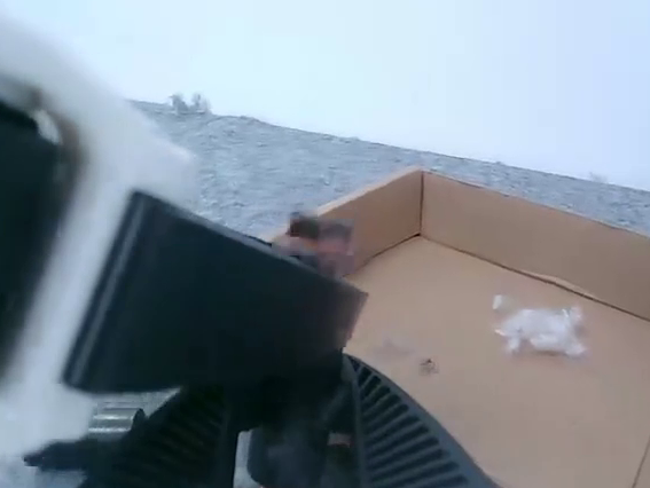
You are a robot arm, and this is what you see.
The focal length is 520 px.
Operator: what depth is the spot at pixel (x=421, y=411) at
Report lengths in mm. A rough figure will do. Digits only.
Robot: 94
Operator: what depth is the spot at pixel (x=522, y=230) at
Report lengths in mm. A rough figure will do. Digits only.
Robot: 257
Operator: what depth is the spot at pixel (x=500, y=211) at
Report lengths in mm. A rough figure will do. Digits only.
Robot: 261
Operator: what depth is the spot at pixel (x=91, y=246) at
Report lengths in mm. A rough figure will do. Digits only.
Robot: 49
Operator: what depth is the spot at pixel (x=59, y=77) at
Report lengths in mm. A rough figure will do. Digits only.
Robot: 47
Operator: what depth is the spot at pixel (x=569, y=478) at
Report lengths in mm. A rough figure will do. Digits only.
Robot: 163
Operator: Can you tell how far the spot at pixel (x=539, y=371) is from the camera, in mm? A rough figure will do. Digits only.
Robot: 203
